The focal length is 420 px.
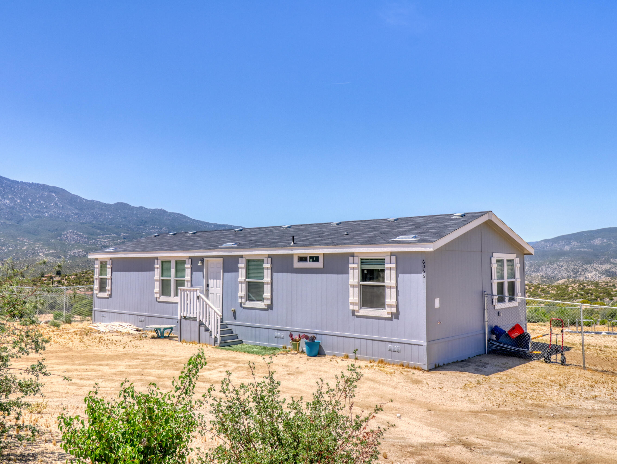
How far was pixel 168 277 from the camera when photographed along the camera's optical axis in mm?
15938

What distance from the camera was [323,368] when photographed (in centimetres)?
998

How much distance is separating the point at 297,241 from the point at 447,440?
8067mm

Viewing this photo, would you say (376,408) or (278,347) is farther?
(278,347)

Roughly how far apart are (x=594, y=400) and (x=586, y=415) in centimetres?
116

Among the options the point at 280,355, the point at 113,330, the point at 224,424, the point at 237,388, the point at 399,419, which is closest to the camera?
the point at 224,424

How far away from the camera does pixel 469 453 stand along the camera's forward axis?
5.18m

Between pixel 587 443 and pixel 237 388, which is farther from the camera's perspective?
pixel 237 388

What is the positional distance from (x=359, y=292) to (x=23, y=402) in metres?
7.73

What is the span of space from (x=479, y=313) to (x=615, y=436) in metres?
6.20

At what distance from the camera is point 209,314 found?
13594 mm

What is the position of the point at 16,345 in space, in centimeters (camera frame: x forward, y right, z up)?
(441, -308, -120)

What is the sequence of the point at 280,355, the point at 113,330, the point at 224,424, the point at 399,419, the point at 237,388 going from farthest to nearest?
1. the point at 113,330
2. the point at 280,355
3. the point at 237,388
4. the point at 399,419
5. the point at 224,424

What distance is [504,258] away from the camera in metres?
13.2

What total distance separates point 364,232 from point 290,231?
3.64 metres

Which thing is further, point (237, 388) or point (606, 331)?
point (606, 331)

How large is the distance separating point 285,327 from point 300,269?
1830mm

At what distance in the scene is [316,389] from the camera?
8.08m

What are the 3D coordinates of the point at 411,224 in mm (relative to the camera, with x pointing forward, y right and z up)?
(12508, 3072, 211)

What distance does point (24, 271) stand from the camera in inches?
191

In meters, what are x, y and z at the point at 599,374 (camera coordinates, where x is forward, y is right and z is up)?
(9.71, 6.76, -3.30)

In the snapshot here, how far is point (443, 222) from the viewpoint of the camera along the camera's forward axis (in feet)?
39.2

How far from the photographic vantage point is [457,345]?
11000 millimetres
